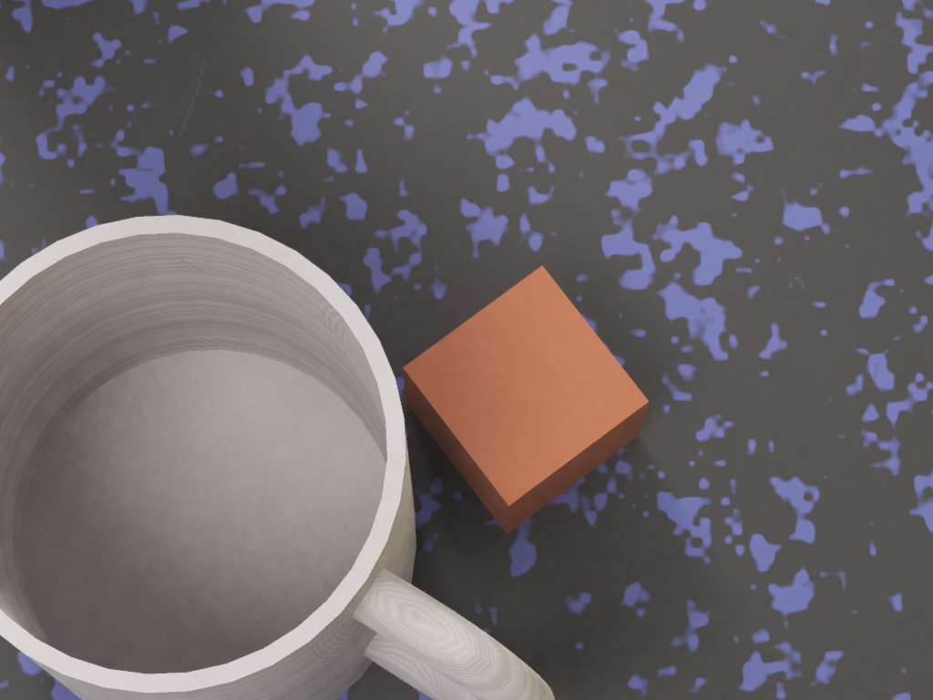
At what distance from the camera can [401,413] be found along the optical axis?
18.69 inches

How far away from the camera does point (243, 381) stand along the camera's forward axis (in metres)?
0.56

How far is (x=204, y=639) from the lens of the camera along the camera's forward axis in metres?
0.55

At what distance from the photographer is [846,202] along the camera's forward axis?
0.58 metres

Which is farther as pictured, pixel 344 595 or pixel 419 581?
pixel 419 581

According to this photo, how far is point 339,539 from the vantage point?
0.56 meters

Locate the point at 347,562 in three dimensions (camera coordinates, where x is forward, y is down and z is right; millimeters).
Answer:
(557, 41, -23)

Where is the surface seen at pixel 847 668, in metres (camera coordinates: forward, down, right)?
(0.557, 0.061, 0.073)

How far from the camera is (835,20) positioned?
0.59 meters

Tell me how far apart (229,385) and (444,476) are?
4.5 cm

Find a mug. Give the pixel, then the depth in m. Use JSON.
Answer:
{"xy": [212, 479], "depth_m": 0.561}

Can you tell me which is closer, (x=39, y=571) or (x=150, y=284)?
(x=150, y=284)

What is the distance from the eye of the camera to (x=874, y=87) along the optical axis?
22.94 inches

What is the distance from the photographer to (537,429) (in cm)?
53.4

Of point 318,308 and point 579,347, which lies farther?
point 579,347

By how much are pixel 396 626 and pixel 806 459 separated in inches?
4.69

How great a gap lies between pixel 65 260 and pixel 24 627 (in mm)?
66

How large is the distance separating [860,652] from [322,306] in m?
0.14
